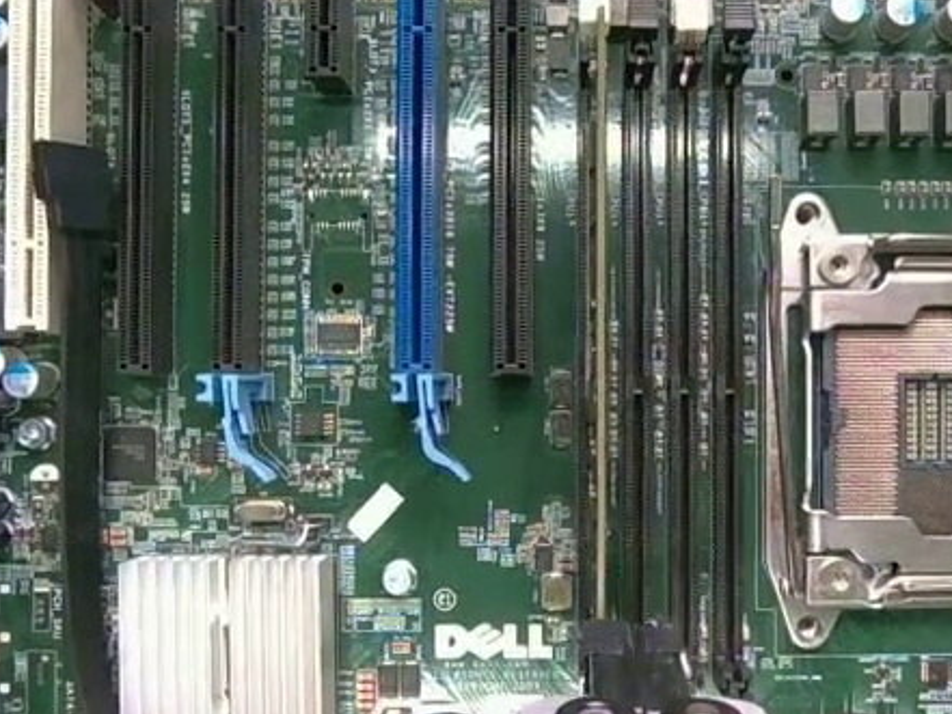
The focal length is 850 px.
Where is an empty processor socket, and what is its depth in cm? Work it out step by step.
Pixel: (931, 417)
Endpoints: (935, 238), (935, 607)
Size in the image = 607 − 238 = 369 px
True size ≈ 8.3 cm
Depth = focal length × true size / size in the image = 850 × 8.3 / 369 = 19.1 cm
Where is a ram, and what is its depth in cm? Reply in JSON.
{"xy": [596, 307], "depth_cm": 19.3}
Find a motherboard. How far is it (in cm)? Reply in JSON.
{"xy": [350, 266], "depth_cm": 19.4}
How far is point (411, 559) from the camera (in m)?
0.194
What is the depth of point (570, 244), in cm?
19.4
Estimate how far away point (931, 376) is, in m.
0.193
